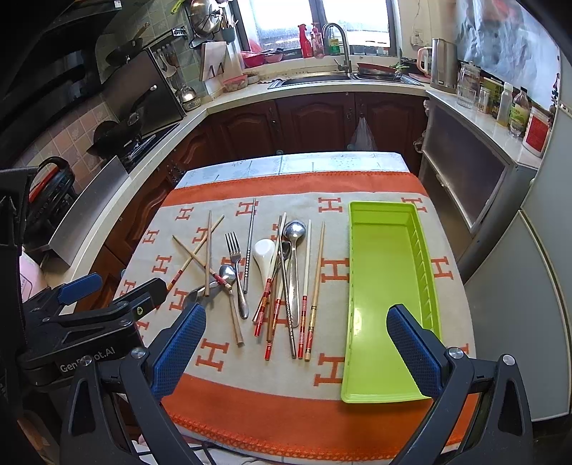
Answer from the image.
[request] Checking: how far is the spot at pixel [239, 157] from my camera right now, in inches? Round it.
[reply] 43 in
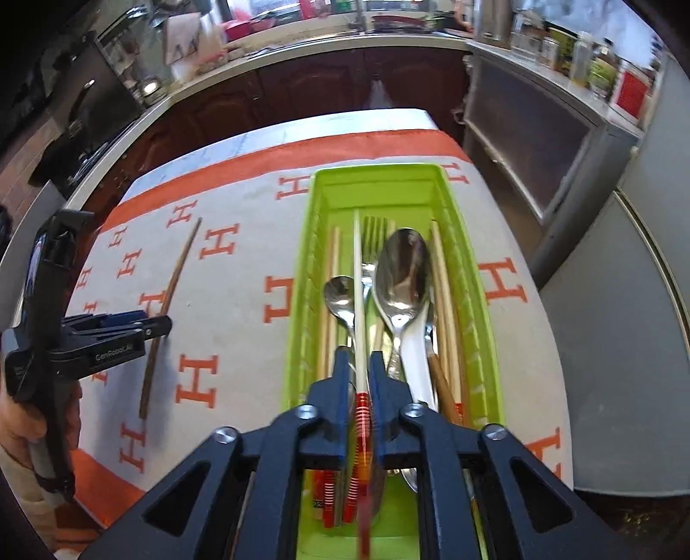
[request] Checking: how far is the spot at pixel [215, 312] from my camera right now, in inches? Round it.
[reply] 8 in
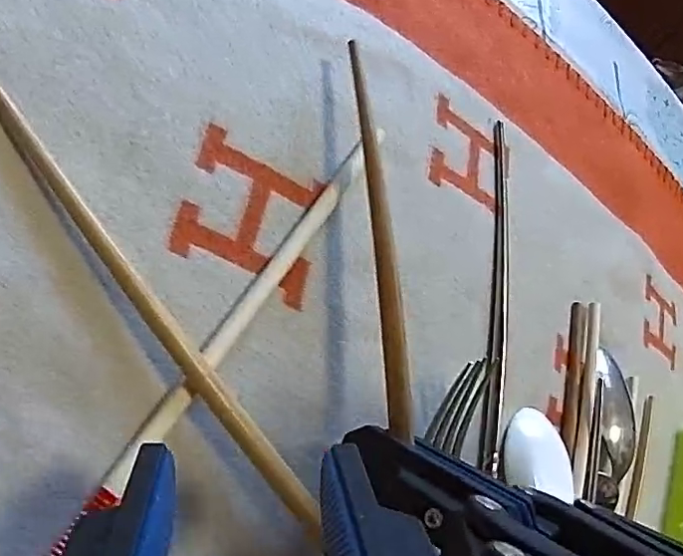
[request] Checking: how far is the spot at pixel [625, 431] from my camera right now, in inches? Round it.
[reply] 10 in
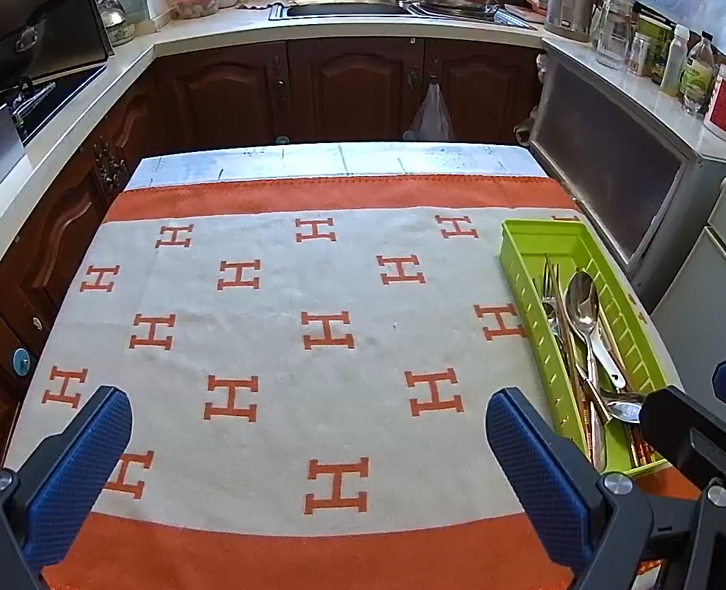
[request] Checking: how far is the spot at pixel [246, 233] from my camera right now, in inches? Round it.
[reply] 19 in
